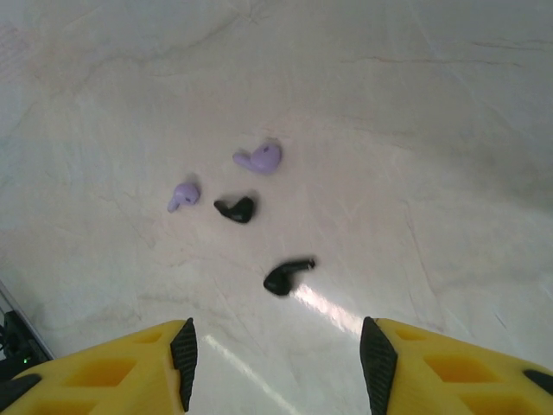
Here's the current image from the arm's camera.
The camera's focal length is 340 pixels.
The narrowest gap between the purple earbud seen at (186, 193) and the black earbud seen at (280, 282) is 7cm.
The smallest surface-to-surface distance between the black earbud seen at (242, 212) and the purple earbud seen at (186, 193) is 2cm.
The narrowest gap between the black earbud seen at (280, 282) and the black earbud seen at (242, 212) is 3cm.
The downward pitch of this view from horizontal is 55 degrees.
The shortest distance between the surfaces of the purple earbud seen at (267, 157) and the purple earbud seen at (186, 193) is 4cm.
